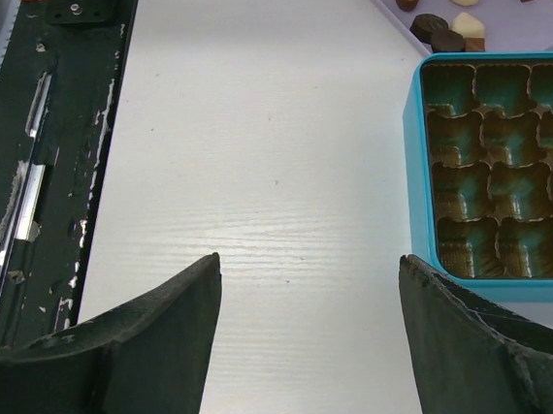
Does the part of the lilac tray near (531, 25) fall inside the left half of the frame?
Options: no | yes
Answer: no
Does hugging the right side of the frame give less or more clearance from the chocolate near (428, 22) than hugging the left side?
Options: more | less
Answer: less
